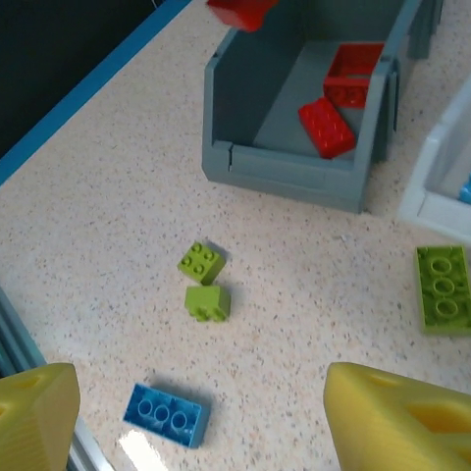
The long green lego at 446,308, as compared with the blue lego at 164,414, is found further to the right in the image.
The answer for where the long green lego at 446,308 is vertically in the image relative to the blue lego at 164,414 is up.
